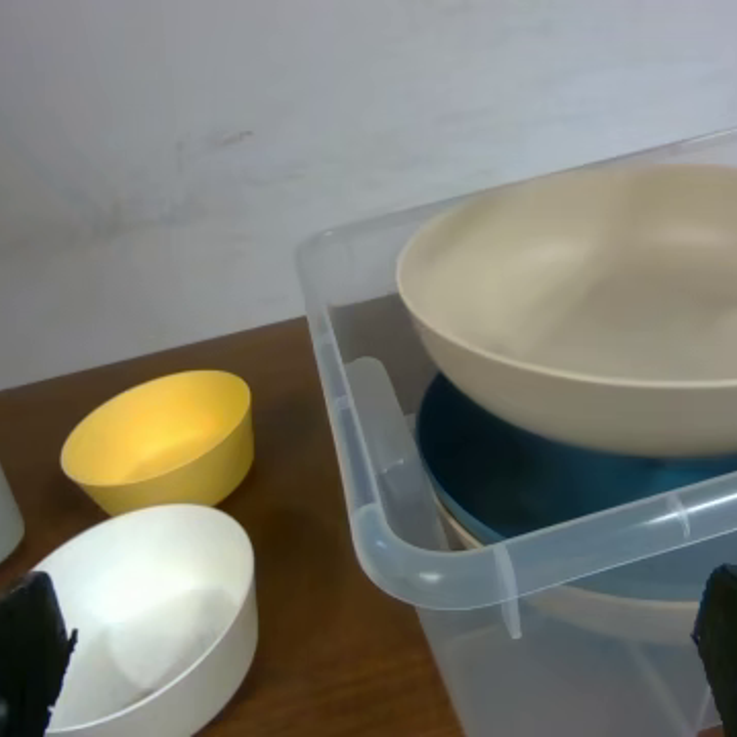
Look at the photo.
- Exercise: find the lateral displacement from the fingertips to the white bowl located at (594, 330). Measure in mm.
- Should be 100 mm to the right.
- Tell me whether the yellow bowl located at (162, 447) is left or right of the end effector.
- Looks like left.
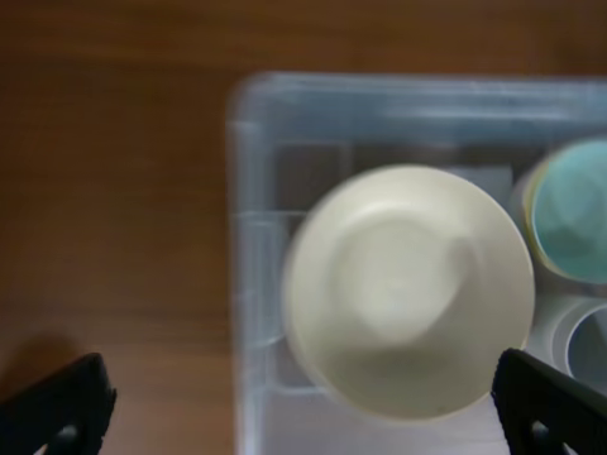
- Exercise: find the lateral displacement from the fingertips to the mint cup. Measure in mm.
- Should be 286 mm to the right.
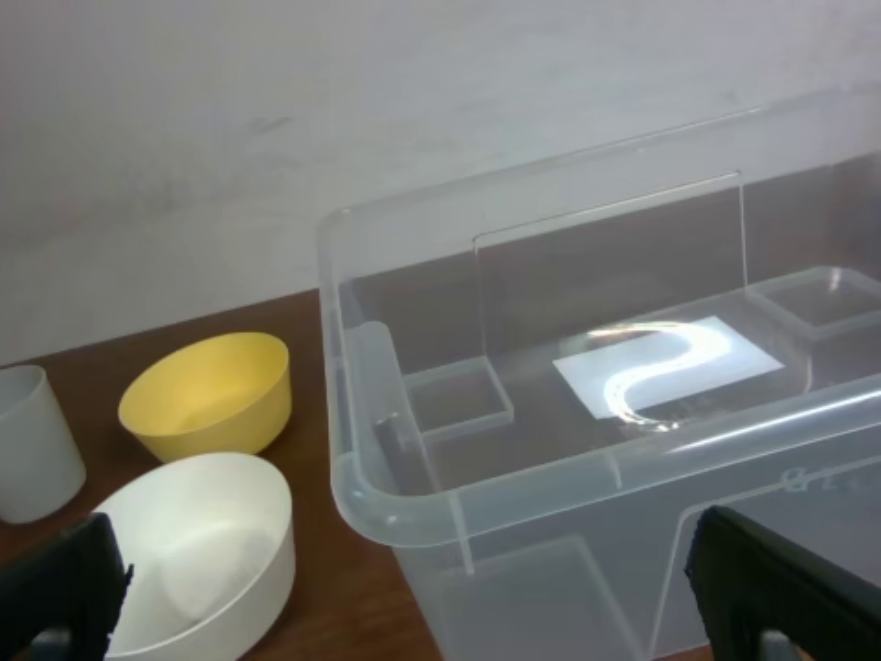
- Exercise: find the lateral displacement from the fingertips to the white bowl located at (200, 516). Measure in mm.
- Should be 121 mm to the left.
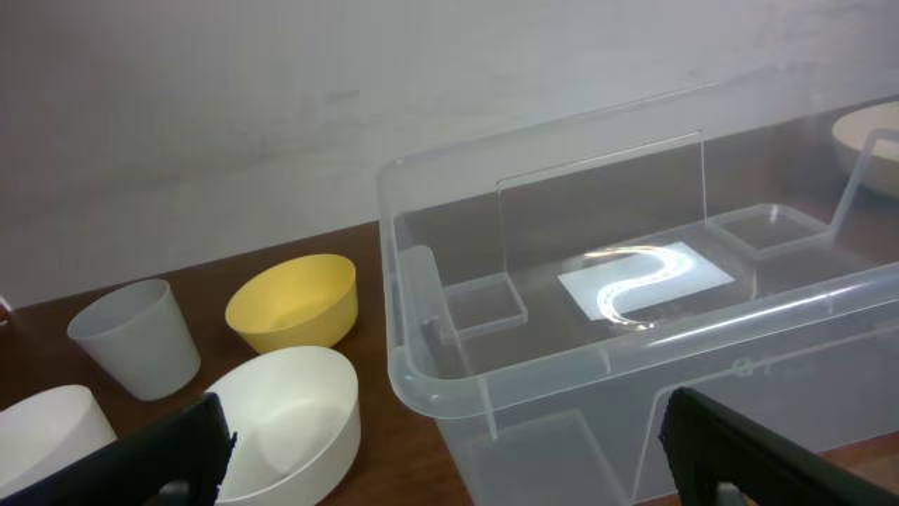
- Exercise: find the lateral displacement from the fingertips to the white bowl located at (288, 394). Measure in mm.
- Should be 121 mm to the left.
